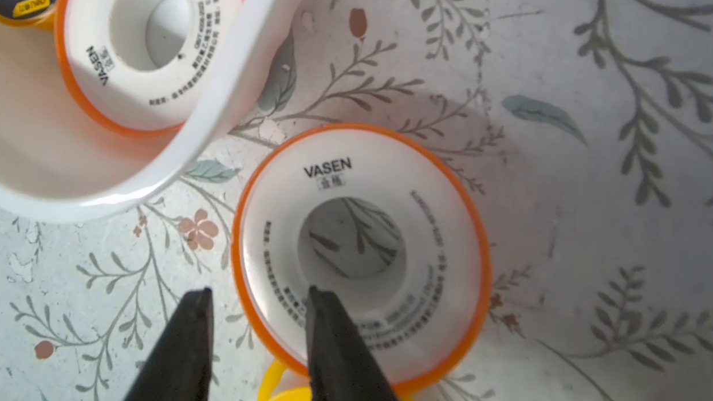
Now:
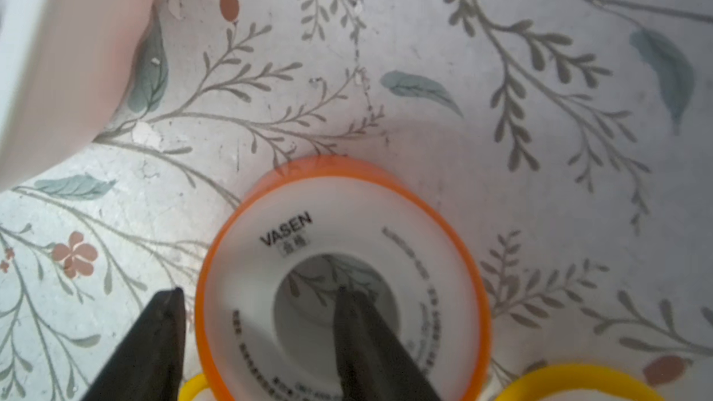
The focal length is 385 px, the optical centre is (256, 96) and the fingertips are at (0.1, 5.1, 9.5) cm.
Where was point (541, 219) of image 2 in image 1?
[670, 257]
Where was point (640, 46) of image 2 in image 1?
out of view
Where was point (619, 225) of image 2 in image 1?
out of view
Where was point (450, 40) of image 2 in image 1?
[579, 70]
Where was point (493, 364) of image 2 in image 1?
[606, 399]
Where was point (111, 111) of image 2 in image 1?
[247, 108]
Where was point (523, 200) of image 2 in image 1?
[651, 236]
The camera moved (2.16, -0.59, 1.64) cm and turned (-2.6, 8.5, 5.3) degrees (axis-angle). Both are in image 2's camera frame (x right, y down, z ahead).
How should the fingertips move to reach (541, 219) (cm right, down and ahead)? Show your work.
In image 1: (670, 257)
Lens distortion: small
With the camera's turn undone = (670, 257) rotated by (2.6, -8.5, -5.3) degrees = (568, 187)
Parallax in y = 187 − 219 = -32 px
Pixels from centre = 187 − 96 = 91 px
Depth = (focal length × move down − pixels from centre × move ahead) / parallax = (385 × (-0.59) − 91 × 1.64) / (-32) = (-227.15 − 149.24) / (-32) = -376.39 / (-32) = 11.8 cm
Right of the camera ≈ 8.7 cm
Down from the camera ≈ 3.5 cm
From the fingertips = (right, down, depth) − fingertips = (8.7, 3.5, 11.8) − (0.1, 5.1, 9.5) = (8.6, -1.6, 2.3) cm
Between the fingers? no
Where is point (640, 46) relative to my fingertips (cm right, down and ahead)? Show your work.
In image 1: out of view, so can't triangulate
Depth by eye ≈ 10.6 cm
Right of the camera = (x − centre x) × depth / focal length = (640 − 256) × 10.6 / 385 = 10.6 cm
Down from the camera = (y − centre y) × depth / focal length = (46 − 96) × 10.6 / 385 = -1.4 cm
From the fingertips = (right, down, depth) − fingertips = (10.6, -1.4, 10.6) − (0.1, 5.1, 9.5) = (10.5, -6.5, 1.1) cm
Between the fingers? no
